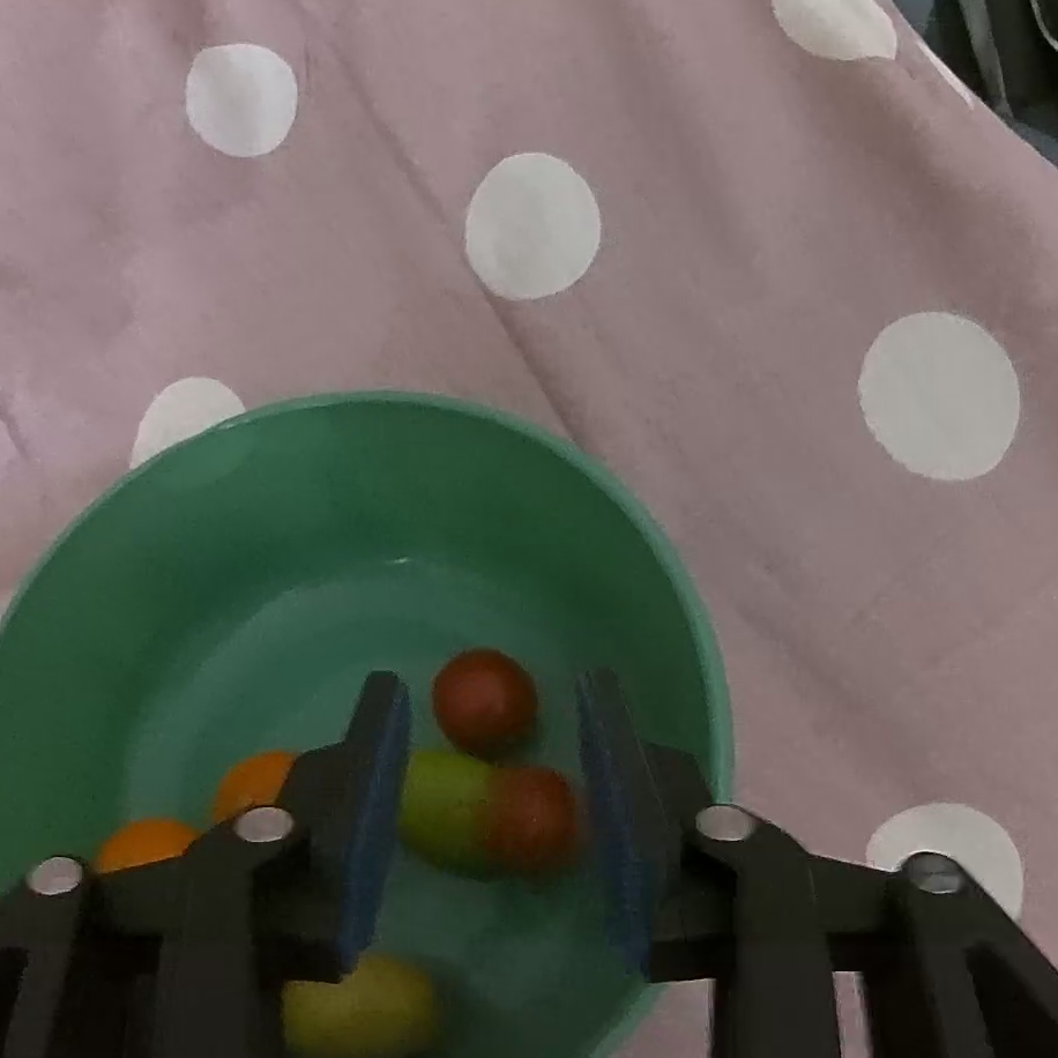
Q: please estimate depth for the green plastic bowl at (x=217, y=609)
Measure in cm. Leave out the unit.
A: 23.7
Q: Planning a pinch grasp on the smooth red oval fruit at (x=481, y=692): how wide is it? Measure in cm. Leave out the unit.
A: 3.0
